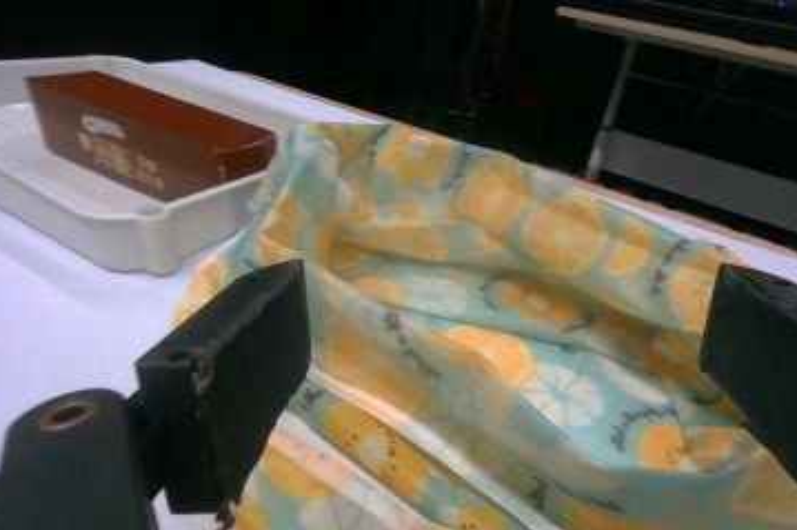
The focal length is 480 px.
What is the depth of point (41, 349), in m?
0.21
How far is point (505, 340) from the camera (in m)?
0.26
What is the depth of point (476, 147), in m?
0.30
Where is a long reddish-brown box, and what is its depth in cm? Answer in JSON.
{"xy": [167, 147], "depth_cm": 29.7}
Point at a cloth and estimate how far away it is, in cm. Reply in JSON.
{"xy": [507, 393], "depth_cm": 13.1}
